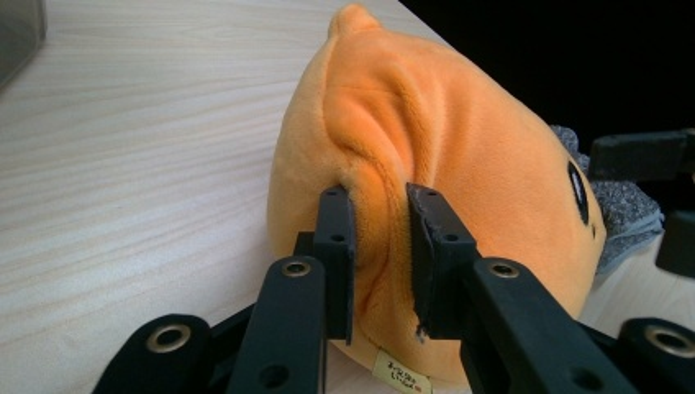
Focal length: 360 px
Input: Estimate how far from the lens the orange plush toy at column 459, row 164 is. (in inches)
Output: Around 4.5 in.
Input: Need depth of the surface at column 567, row 225 from the camera. (in inches)
Output: Around 4.6 in.
Input: Estimate how far from the lens the surface at column 43, row 166 is. (in inches)
Output: Around 6.2 in.
Input: I need to know: is the surface at column 112, row 58 nearer the camera than the surface at column 348, row 184 is? Write 1 for yes and 0 for no.
Output: 0
Input: For this image, is the camera closer to the surface at column 69, row 171 or not, when compared with the surface at column 531, row 186? Write 1 for yes and 0 for no.
Output: 0
Input: Straight-line distance, the surface at column 112, row 58 to the orange plush toy at column 459, row 164, in inches?
Output: Around 8.7 in.
Input: please estimate depth for the surface at column 76, row 143
(in inches)
Output: Around 6.7 in.
